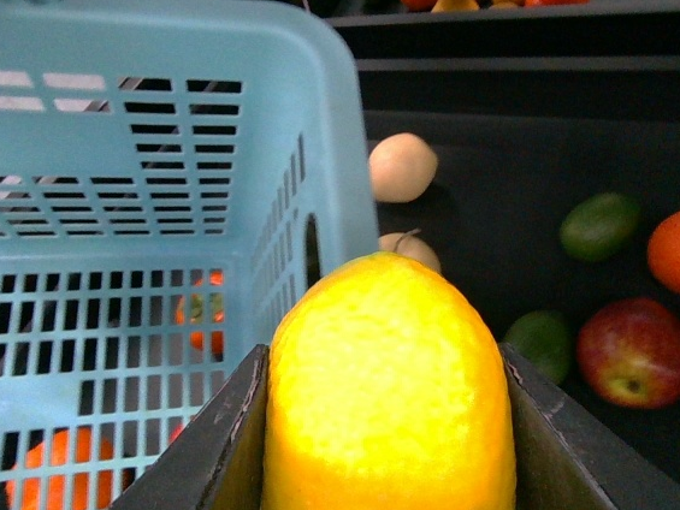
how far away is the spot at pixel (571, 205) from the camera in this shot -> 50.6 cm or so.
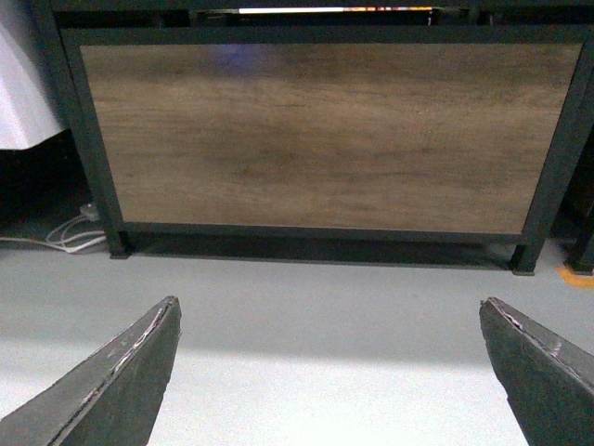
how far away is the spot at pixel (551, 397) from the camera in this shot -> 7.5 cm or so.
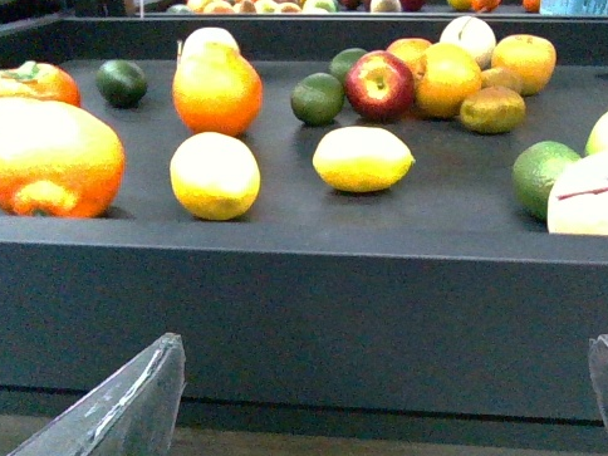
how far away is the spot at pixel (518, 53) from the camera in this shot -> 65.0 cm or so.
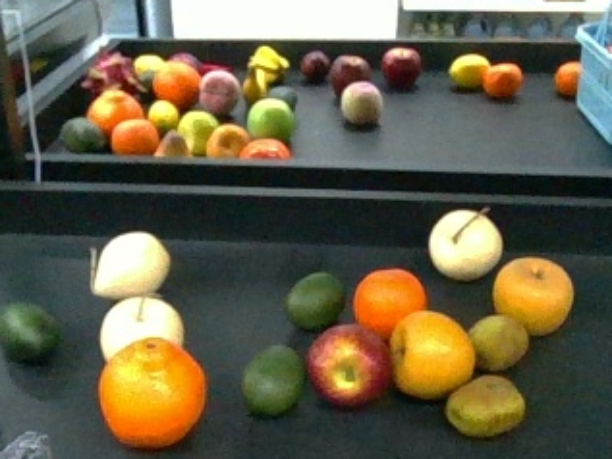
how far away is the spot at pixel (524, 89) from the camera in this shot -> 161.6 cm or so.
